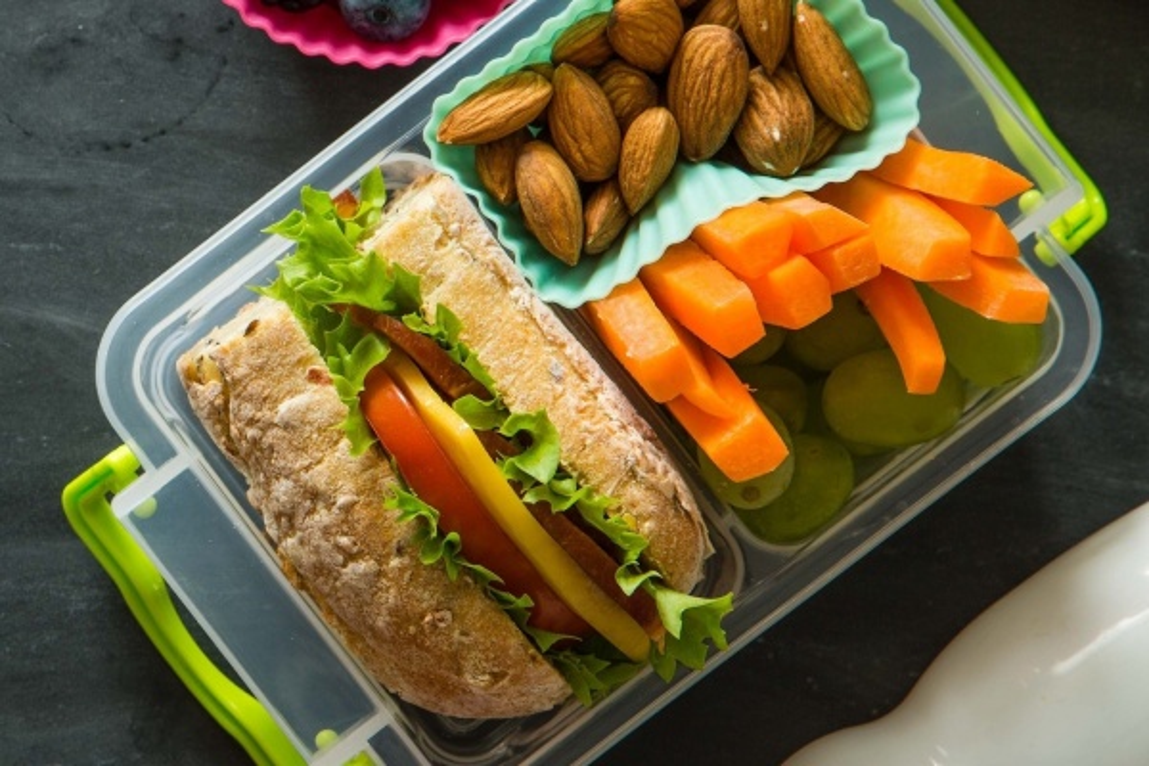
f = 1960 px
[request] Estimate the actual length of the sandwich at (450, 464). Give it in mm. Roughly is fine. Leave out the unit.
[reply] 115
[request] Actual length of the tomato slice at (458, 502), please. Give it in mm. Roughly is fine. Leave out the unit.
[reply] 63
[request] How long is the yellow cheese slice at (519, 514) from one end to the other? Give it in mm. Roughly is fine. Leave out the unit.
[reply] 77
